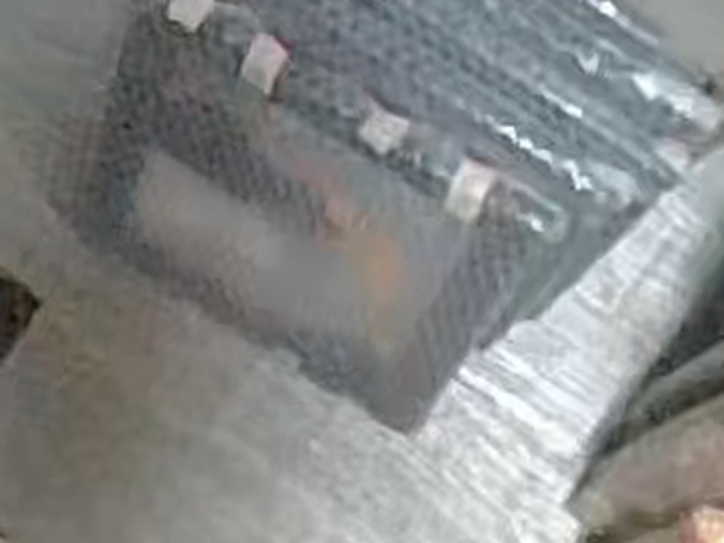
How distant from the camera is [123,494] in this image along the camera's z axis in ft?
3.574

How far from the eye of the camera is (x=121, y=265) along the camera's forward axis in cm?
108.2

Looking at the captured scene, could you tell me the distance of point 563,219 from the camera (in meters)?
0.886

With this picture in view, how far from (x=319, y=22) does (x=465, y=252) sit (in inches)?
5.81

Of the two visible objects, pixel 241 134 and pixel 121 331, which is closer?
pixel 241 134

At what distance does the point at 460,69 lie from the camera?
2.890ft

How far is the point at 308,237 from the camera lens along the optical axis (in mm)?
996

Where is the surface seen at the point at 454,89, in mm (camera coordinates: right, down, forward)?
(48, -94, 883)

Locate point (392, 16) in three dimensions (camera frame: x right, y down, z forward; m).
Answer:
(0.015, -0.132, 0.883)

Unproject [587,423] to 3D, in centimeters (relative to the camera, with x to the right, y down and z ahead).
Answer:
(14.5, 9.8, 109.5)

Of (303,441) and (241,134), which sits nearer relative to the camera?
(241,134)

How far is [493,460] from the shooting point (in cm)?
110.0

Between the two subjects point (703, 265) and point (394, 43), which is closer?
point (394, 43)

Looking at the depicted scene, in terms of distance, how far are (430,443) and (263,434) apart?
0.109 m

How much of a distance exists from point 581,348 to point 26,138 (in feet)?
1.266

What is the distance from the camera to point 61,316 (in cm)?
107.5

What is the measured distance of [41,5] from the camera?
111.9 centimetres

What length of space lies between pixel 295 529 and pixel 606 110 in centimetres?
38.0

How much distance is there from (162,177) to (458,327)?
19.7cm

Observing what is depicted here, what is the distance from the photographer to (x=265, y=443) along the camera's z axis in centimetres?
109.8

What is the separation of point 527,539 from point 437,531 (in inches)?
2.31
